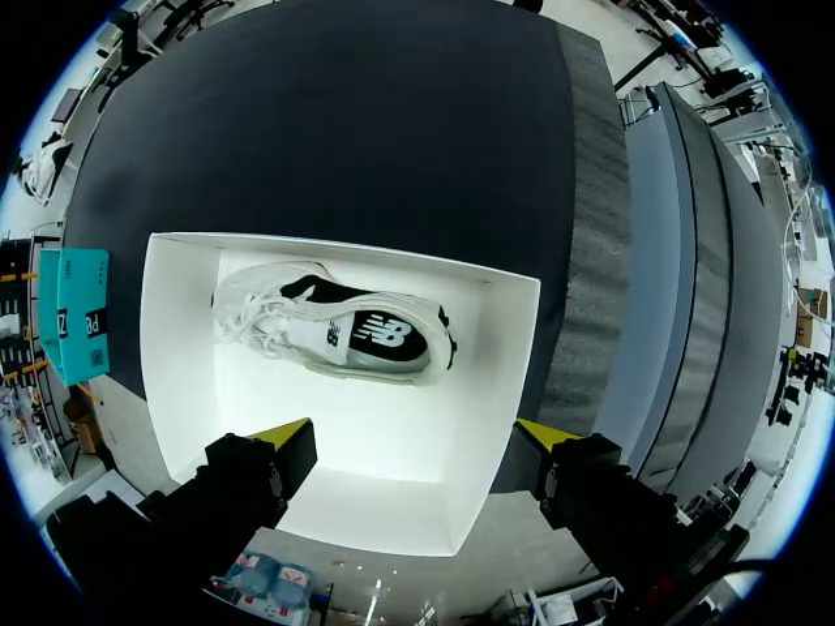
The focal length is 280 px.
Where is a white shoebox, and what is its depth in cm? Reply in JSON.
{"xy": [410, 455], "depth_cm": 35.1}
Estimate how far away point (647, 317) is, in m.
0.348
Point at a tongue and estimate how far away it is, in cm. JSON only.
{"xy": [326, 339], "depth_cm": 24.6}
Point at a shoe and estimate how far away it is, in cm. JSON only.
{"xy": [291, 312], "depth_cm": 24.3}
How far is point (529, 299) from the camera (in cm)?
20.0
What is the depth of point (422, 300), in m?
0.325
